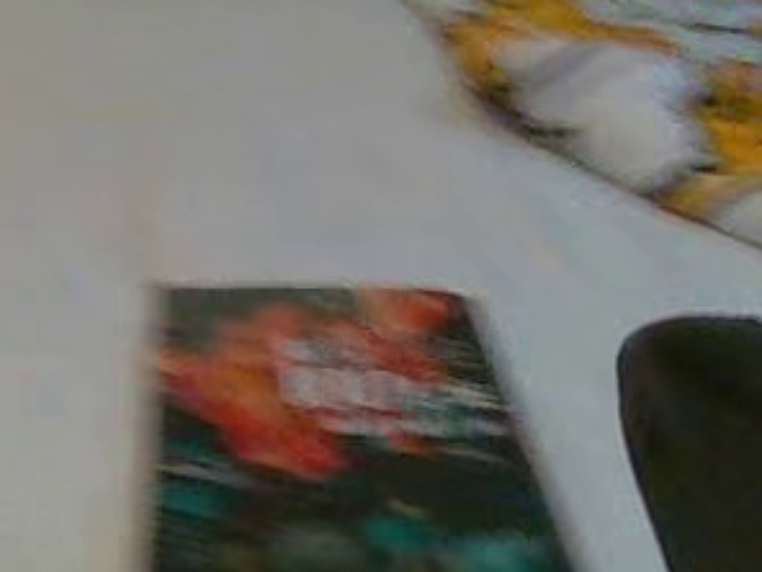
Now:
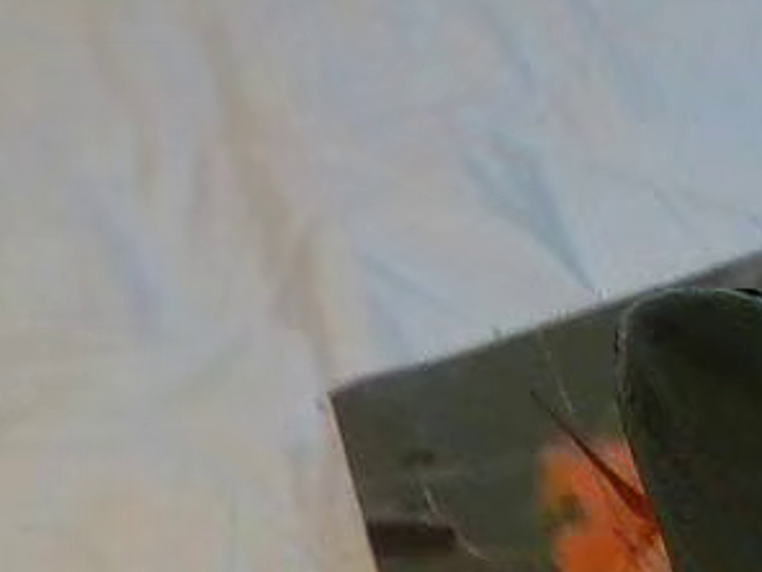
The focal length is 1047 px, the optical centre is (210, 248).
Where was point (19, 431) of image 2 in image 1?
[6, 338]
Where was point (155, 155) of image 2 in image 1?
[93, 231]
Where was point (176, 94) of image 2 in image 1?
[109, 201]
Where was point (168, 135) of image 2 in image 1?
[102, 222]
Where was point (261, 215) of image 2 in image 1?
[149, 276]
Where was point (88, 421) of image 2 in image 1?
[45, 342]
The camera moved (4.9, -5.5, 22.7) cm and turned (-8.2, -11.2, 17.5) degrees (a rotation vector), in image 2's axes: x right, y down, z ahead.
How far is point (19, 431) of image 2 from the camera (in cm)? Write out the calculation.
Match in image 1: (6, 338)
Lens distortion: small
Without the rotation = (6, 338) rotated by (8.2, 11.2, -17.5) degrees = (224, 215)
Disparity in y = 215 - 431 = -216 px
Pixels from centre = 215 - 248 = -33 px
Depth = (focal length * move down - pixels from centre * move ahead) / disparity = (1047 * (-5.5) - (-33) * 22.7) / (-216) = (-5758.5 - (-749.1)) / (-216) = -5009.4 / (-216) = 23.2 cm
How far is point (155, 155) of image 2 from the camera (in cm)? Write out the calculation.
Match in image 1: (93, 231)
Lens distortion: small
Without the rotation = (93, 231) rotated by (8.2, 11.2, -17.5) degrees = (273, 87)
Disparity in x = 273 - 155 = 118 px
Pixels from centre = 273 - 210 = 63 px
Depth = (focal length * move right - pixels from centre * move ahead) / disparity = (1047 * 4.9 - 63 * 22.7) / 118 = (5130.3 - 1430.1) / 118 = 3700.2 / 118 = 31.4 cm
